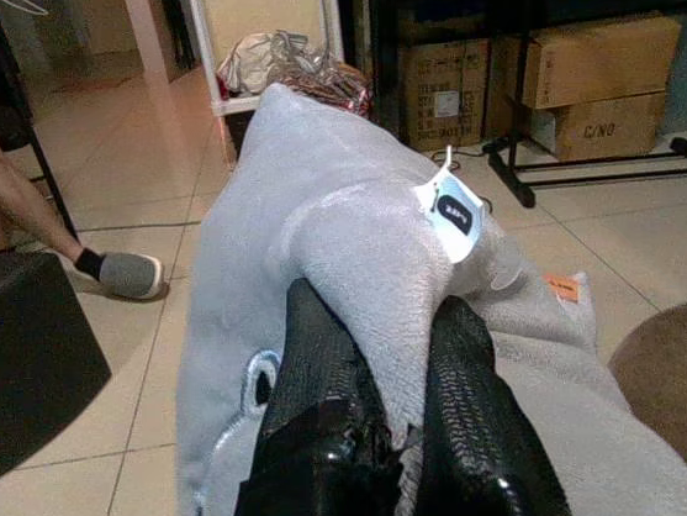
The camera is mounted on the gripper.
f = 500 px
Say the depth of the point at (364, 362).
Approx. 6.3 centimeters

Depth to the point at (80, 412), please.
Approx. 99.8 centimeters

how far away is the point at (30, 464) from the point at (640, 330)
Approx. 102.0 centimeters

